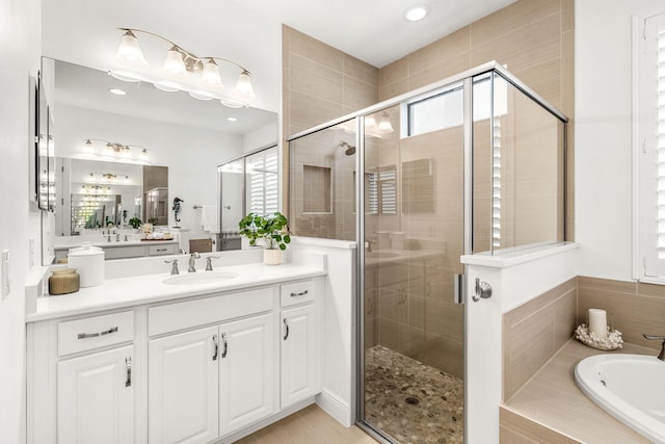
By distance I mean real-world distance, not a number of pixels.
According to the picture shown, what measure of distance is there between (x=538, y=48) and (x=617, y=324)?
6.09 feet

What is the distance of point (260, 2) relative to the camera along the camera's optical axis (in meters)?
2.32

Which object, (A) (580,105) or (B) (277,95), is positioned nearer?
(A) (580,105)

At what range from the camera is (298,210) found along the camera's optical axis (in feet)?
8.21

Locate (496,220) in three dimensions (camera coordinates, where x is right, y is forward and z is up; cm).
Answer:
(73, 140, 0)

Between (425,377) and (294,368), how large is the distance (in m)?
0.83

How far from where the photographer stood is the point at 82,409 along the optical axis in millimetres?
1291

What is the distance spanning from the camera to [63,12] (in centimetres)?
172

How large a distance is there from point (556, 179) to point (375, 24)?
1.79 metres

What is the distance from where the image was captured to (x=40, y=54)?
62.7 inches

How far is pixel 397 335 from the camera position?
2.04 metres

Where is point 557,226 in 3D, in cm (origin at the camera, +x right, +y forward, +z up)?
(142, 200, -3)

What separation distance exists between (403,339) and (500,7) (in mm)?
2496

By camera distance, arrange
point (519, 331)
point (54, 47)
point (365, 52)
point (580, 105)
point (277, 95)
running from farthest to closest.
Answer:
point (365, 52), point (277, 95), point (580, 105), point (54, 47), point (519, 331)

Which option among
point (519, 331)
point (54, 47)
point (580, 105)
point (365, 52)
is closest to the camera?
point (519, 331)

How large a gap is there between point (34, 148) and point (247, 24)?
1.74 m

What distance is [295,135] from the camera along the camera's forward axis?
2465 millimetres

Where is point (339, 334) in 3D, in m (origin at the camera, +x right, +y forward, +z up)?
(0.04, 2.05, -0.73)

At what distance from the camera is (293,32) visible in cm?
262

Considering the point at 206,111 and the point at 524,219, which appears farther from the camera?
the point at 206,111

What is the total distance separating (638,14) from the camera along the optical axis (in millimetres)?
1815

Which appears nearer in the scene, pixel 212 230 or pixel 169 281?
pixel 169 281

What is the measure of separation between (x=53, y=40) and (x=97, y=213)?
0.95m
